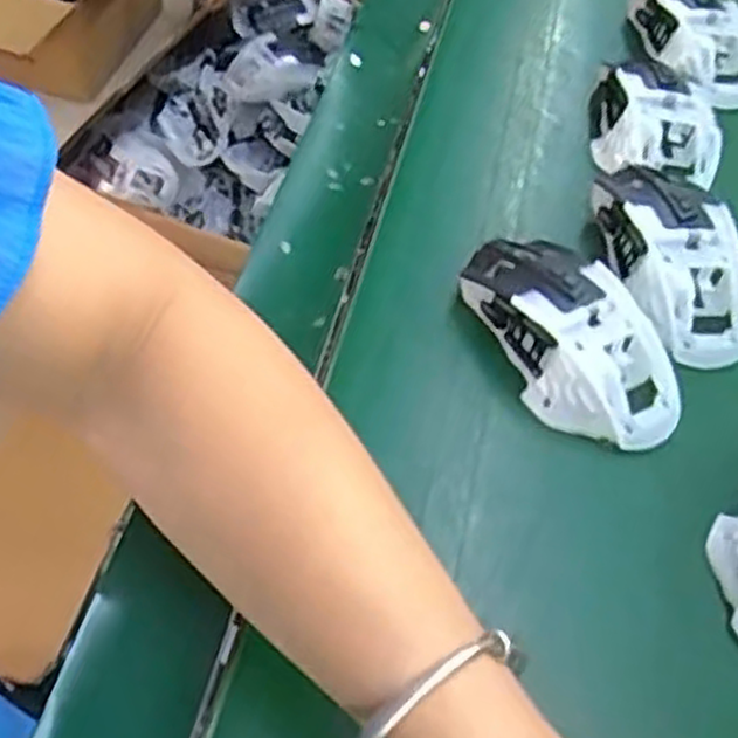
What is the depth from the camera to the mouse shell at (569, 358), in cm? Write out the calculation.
Edge pixels: (514, 241), (640, 453)
Real size parallel to the image plane ~ 11.3 cm
Size in pixels = sqrt((640 - 514)**2 + (453 - 241)**2) = 247 px
Focal length ~ 890 px
Distance = focal length * real size / size in pixels = 890 * 11.3 / 247 = 40.7 cm
